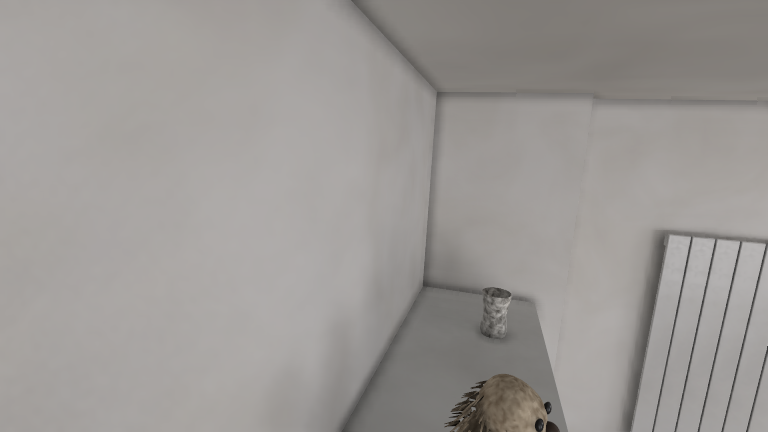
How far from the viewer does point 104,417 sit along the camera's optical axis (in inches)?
10.67

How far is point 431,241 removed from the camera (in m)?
1.60

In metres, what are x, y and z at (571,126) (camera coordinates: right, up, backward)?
(0.696, 0.332, -1.385)

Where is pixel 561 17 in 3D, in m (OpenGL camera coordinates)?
(0.305, 0.341, -0.641)

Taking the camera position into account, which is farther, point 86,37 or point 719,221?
point 719,221

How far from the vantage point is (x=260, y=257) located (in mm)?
439

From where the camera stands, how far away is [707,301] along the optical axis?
1411 millimetres

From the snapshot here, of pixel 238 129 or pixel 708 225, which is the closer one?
pixel 238 129

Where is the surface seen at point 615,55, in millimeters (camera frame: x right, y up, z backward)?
(530, 367, -854)

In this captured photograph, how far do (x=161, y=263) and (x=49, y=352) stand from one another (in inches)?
3.56

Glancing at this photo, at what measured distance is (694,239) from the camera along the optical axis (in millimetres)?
1392

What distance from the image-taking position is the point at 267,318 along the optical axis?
466 millimetres

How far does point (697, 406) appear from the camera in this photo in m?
1.48

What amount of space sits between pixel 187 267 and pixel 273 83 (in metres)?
0.23

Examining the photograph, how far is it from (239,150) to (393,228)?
686 millimetres

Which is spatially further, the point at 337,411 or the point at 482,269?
the point at 482,269

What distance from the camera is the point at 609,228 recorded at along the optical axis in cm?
152.3

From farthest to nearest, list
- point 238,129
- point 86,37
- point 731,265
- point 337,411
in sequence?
point 731,265, point 337,411, point 238,129, point 86,37

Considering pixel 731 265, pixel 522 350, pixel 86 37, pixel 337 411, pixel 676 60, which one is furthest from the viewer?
pixel 731 265

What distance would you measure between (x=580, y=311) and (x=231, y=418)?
157.3 centimetres

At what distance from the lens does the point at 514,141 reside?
1.45 metres

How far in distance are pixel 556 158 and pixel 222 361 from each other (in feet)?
4.48

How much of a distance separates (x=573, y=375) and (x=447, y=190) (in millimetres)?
1001
